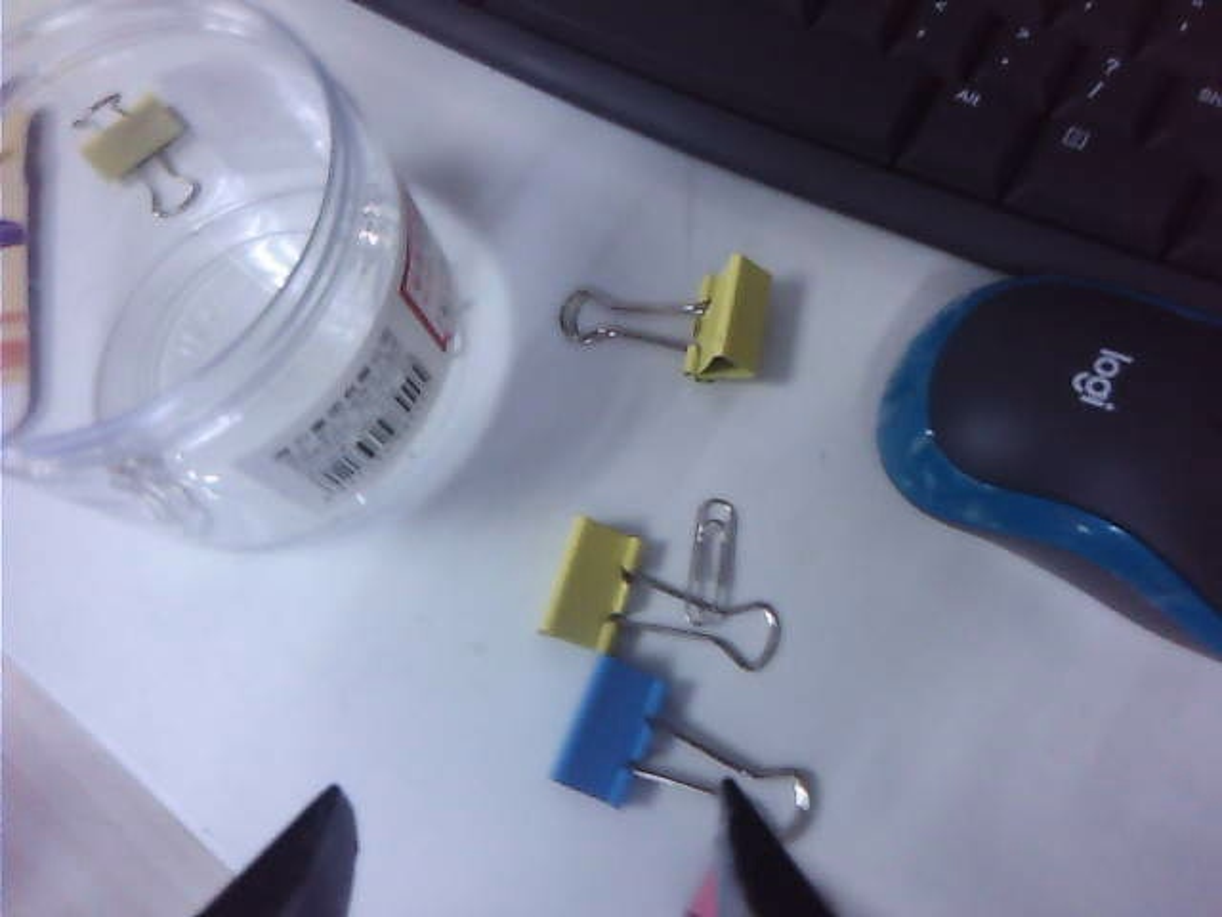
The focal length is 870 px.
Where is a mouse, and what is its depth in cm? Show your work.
Position in the image: (1070, 459)
Edges: (1035, 558), (1162, 308)
Apparent size = sqrt((1162 - 1035)^2 + (558 - 308)^2) = 280 px
Real size: about 4.9 cm
Depth = focal length * real size / apparent size = 870 * 4.9 / 280 = 15.2 cm
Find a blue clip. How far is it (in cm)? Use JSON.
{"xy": [613, 728], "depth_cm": 17.1}
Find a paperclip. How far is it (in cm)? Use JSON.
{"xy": [715, 554], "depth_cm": 18.6}
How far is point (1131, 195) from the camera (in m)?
0.17
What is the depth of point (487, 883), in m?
0.17
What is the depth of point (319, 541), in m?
0.20
